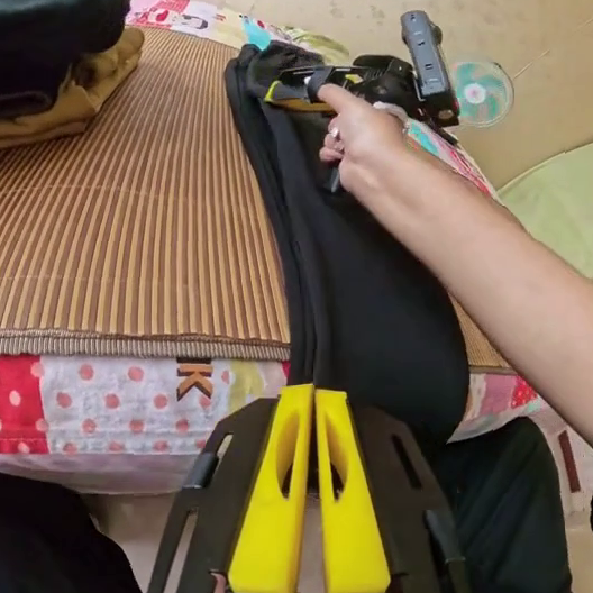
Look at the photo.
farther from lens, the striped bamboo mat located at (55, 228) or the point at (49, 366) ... striped bamboo mat located at (55, 228)
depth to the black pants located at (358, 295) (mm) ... 286
